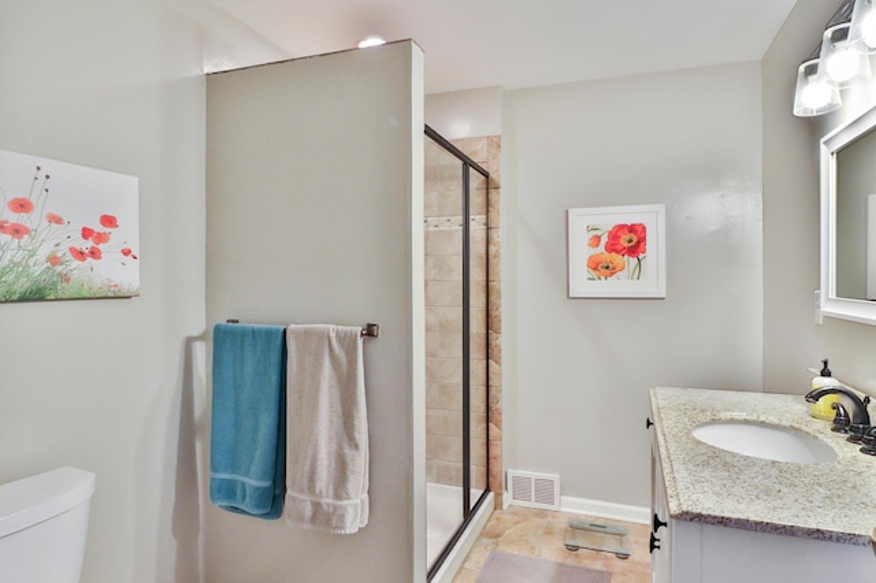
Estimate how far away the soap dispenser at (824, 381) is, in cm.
166.0
